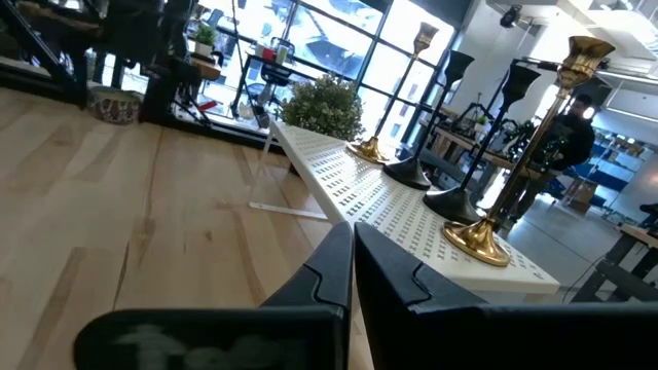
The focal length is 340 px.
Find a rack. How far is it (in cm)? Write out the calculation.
Pixel: (412, 206)
Endpoints: (283, 147), (517, 292)
Span in pixels = √((517 − 283)² + (292 − 147)²) = 275 px
Physical span ≈ 27.3 cm
Distance = focal length × physical span ÷ span in pixels = 340 × 27.3 ÷ 275 = 33.8 cm
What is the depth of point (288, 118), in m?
0.626
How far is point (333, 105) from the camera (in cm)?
61.5
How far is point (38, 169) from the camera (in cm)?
39.0
